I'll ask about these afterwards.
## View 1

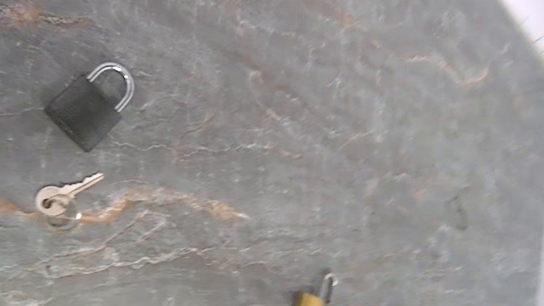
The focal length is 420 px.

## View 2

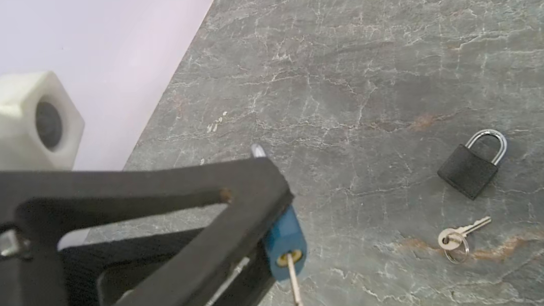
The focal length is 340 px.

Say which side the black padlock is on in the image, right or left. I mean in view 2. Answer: right
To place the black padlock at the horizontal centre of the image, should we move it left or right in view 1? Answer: right
